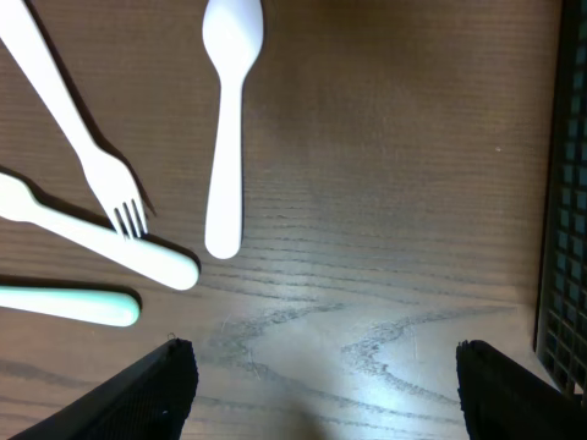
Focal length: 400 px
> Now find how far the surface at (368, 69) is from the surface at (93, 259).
20.6 cm.
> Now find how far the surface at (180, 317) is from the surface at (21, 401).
13.1 cm.
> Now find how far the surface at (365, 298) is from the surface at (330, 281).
2.5 cm.
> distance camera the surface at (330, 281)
25.0 cm.
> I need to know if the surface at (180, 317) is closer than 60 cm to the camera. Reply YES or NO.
YES.
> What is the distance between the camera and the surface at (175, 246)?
25.4 cm.
